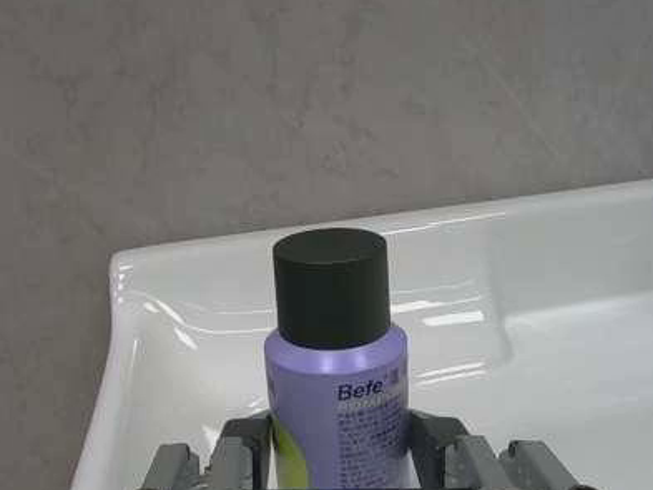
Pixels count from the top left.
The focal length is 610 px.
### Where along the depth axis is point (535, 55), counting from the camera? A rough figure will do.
32 centimetres.

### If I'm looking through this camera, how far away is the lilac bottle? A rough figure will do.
16 centimetres.

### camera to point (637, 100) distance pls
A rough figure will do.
35 centimetres.

